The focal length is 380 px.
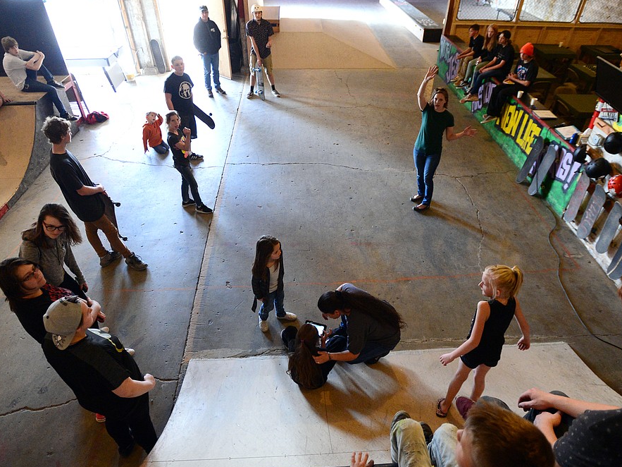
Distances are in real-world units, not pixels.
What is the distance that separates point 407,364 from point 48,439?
127 inches

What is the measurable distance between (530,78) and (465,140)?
1523 mm

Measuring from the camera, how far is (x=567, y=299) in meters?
4.50

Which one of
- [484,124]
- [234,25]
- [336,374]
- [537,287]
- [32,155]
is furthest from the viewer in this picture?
[234,25]

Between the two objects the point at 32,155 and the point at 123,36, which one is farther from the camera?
the point at 123,36

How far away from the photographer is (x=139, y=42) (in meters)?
10.3

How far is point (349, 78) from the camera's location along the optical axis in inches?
397

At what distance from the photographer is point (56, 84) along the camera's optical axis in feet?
25.6

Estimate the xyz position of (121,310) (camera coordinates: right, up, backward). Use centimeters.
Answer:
(-215, -87, -445)

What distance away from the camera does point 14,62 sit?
724cm

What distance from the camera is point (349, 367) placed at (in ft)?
12.1

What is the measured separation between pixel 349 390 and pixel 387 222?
9.10ft

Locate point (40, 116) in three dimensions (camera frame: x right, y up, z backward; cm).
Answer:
(-499, 218, -726)

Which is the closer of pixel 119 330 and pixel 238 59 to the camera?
pixel 119 330

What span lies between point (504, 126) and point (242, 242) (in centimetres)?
553

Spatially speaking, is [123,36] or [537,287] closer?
[537,287]

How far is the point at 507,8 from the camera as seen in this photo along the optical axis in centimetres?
1480

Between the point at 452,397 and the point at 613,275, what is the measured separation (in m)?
3.19

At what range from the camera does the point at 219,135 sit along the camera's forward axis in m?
7.74

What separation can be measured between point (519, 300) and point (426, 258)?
1.20 m

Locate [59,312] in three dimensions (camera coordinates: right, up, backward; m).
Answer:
(-1.43, -0.45, -2.25)

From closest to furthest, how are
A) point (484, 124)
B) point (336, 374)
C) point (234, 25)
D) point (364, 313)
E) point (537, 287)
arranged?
point (364, 313)
point (336, 374)
point (537, 287)
point (484, 124)
point (234, 25)

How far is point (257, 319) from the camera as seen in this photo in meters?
4.31
